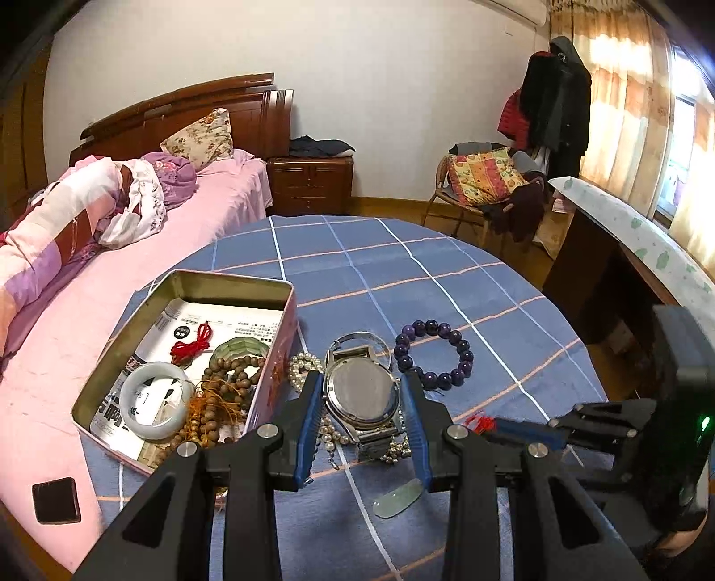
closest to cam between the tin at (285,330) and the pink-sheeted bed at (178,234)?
the tin
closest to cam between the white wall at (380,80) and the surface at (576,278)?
the surface at (576,278)
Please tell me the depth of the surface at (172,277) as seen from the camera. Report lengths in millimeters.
246 millimeters
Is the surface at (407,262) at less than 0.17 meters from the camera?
no
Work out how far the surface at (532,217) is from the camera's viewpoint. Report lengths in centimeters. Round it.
112 centimeters
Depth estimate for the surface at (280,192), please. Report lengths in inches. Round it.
61 inches
